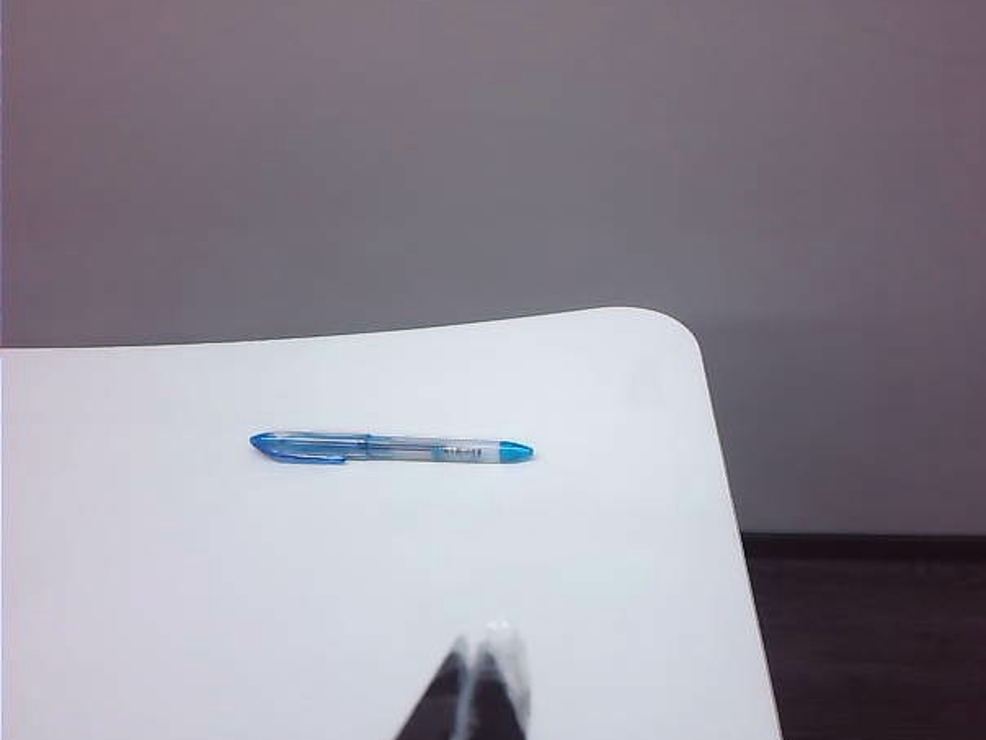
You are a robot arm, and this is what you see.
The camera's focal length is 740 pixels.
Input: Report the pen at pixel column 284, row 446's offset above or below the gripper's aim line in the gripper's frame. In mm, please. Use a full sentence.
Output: The up/down offset of the pen at pixel column 284, row 446 from the tool axis, in the gripper frame, is 159 millimetres down.
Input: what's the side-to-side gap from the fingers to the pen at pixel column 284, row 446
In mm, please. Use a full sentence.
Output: Measured sideways from the fingers, the position of the pen at pixel column 284, row 446 is 131 millimetres to the left.
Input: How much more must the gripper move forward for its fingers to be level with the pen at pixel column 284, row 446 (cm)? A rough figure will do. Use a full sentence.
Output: Projected onto the approach axis, the distance from the fingertips to the pen at pixel column 284, row 446 comes to 26 centimetres.
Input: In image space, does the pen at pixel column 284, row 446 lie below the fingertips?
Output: No.
